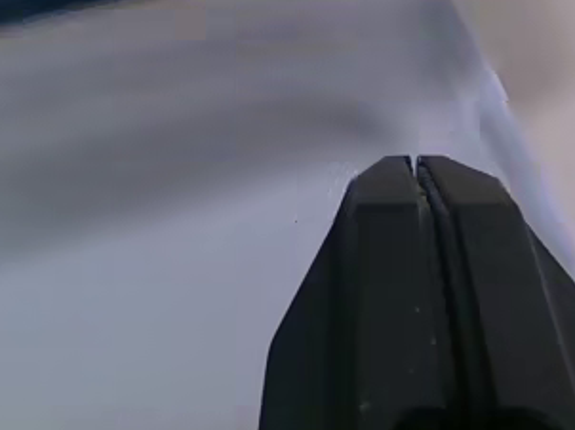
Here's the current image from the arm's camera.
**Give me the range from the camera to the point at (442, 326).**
~6.6 centimeters.

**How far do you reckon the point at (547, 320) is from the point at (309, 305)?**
~2.1 centimeters.

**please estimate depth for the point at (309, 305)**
~7.2 centimeters.

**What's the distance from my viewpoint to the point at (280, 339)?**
~7.1 centimeters.

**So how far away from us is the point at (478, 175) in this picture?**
~8.3 centimeters.

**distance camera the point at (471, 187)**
~7.9 centimeters.

